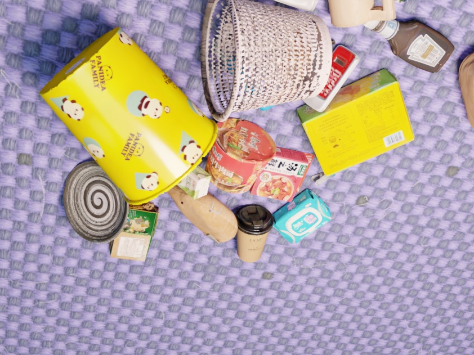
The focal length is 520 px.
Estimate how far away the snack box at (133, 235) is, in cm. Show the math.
Edge pixels: (147, 202), (128, 259)
True span across the view: about 13.6 cm
Apparent span = sqrt((147 - 128)^2 + (259 - 202)^2) = 60 px
Depth = focal length * true span / apparent span = 520 * 13.6 / 60 = 117.9 cm
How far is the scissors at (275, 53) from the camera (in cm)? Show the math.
Edge pixels: (218, 55), (331, 54)
True span across the view: about 22.5 cm
Apparent span = sqrt((331 - 218)^2 + (55 - 54)^2) = 113 px
Depth = focal length * true span / apparent span = 520 * 22.5 / 113 = 103.5 cm
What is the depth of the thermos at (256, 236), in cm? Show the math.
Edge pixels: (252, 204), (255, 262)
True span across the view: about 13.8 cm
Apparent span = sqrt((255 - 252)^2 + (262 - 204)^2) = 58 px
Depth = focal length * true span / apparent span = 520 * 13.8 / 58 = 123.7 cm
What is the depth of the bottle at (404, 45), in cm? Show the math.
Edge pixels: (368, 22), (443, 66)
True span across the view: about 17.2 cm
Apparent span = sqrt((443 - 368)^2 + (66 - 22)^2) = 87 px
Depth = focal length * true span / apparent span = 520 * 17.2 / 87 = 102.8 cm
